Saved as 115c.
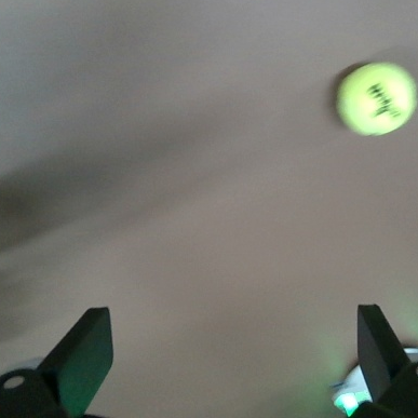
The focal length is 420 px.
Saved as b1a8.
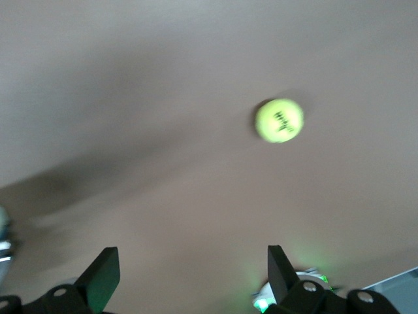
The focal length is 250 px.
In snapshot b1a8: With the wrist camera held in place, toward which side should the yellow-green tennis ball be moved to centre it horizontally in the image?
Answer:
Left
